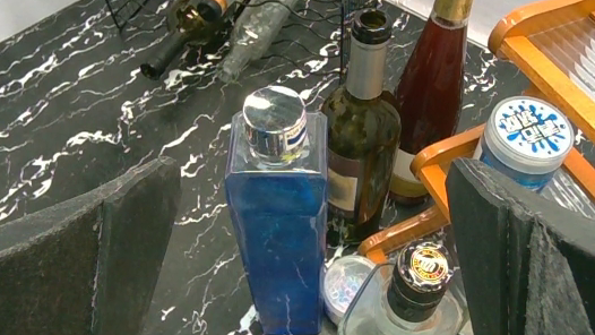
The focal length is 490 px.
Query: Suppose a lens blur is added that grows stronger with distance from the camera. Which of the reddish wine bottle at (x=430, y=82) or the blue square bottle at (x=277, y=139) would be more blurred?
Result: the reddish wine bottle
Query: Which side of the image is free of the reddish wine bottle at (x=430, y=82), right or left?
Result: left
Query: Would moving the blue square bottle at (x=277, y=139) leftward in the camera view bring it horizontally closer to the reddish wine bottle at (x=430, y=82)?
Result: no
